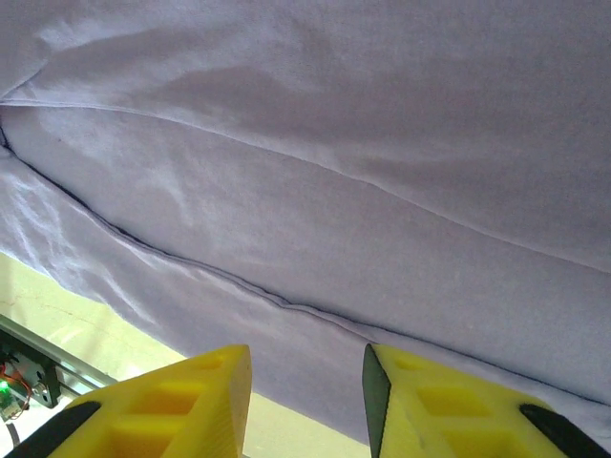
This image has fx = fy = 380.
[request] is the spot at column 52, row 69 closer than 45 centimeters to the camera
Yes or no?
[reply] Yes
